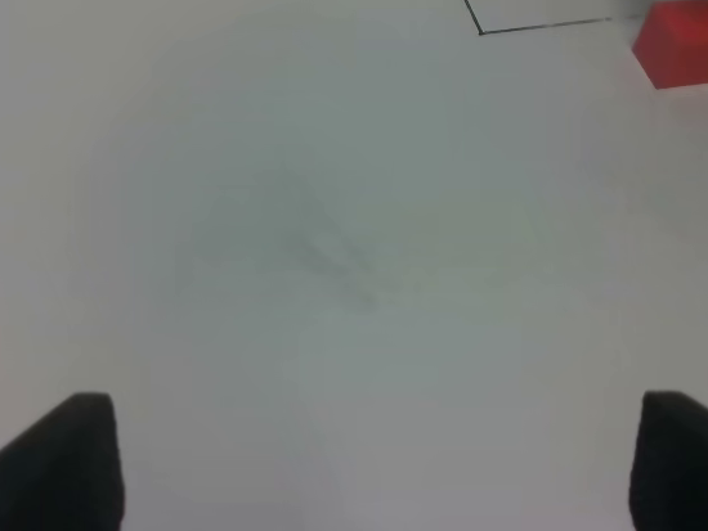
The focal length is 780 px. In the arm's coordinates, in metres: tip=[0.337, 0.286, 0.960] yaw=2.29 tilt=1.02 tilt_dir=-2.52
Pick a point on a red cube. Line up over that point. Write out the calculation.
Red cube: at (681, 40)
Spot straight below the gripper: below the image
Offset right in the image ≈ 0.199 m
Offset up in the image ≈ 0.287 m
Image right, in the arm's axes = (cos(yaw), sin(yaw)) = (cos(2.29), sin(2.29)) = (-0.659, 0.752)
Image up, in the arm's axes = (-sin(yaw), cos(yaw)) = (-0.752, -0.659)
Move = offset right × image right + offset up × image up = 0.199 × (-0.659, 0.752) + 0.287 × (-0.752, -0.659) = (-0.347, -0.039) m
Target = tip + move = (0.337, 0.286) + (-0.347, -0.039) = (-0.010, 0.247) m
Distance to move = √((-0.347)² + (-0.039)²) = 0.349 m
Lined up before moving (within 0.02 m)? 0.349 ≥ 0.02, so no
